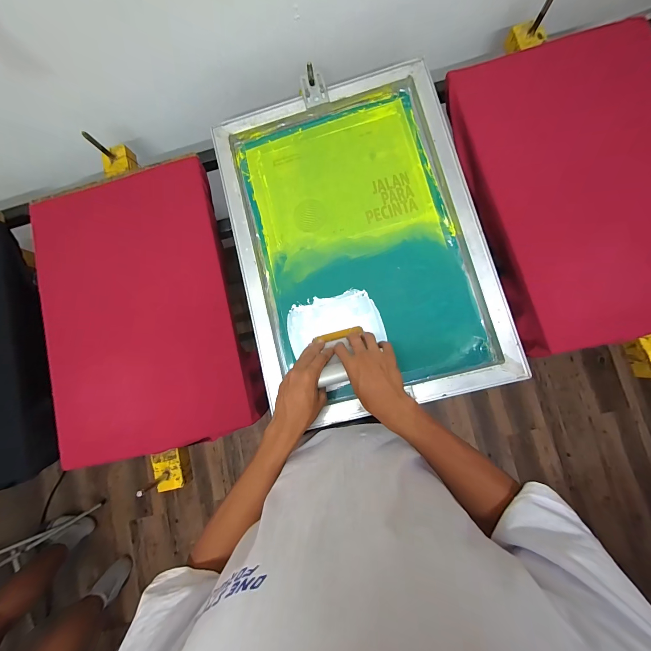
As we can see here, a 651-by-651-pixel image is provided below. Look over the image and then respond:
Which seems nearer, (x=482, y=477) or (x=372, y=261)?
(x=482, y=477)

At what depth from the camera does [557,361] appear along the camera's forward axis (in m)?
1.281

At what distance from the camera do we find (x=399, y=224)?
562 millimetres

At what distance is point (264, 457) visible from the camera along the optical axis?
397 millimetres

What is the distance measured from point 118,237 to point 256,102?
0.526 meters

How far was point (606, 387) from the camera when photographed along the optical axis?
1.290 m

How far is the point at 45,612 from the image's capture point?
4.338ft

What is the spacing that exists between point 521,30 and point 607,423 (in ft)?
5.081

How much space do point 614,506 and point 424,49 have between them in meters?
1.944

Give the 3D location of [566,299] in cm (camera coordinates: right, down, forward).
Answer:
(46.4, -4.9, 53.7)

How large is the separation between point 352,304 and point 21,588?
68.08 inches

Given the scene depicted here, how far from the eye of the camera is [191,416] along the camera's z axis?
2.033ft

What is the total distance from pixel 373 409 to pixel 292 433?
4.81 inches

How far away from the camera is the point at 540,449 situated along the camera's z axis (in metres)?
1.276

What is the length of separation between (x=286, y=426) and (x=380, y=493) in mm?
170

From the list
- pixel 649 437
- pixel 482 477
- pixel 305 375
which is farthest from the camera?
pixel 649 437

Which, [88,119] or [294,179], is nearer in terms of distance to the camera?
[294,179]

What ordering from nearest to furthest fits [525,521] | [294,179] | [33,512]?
[525,521] < [294,179] < [33,512]

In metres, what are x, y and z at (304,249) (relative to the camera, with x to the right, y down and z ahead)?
(-0.044, -0.158, 0.580)

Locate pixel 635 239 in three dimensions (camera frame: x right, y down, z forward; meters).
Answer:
(0.568, -0.157, 0.510)

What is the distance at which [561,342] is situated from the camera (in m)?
0.515

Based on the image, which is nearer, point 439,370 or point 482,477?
point 482,477

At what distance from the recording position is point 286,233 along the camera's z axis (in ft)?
1.926
